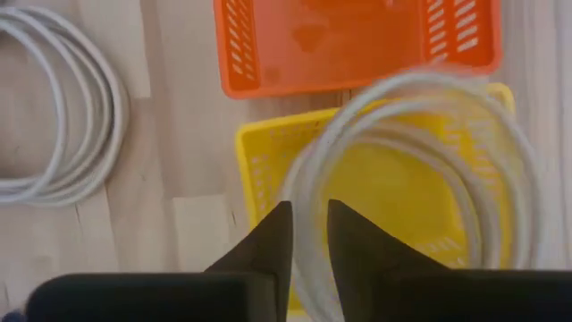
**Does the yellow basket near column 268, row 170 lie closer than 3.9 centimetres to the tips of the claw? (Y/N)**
N

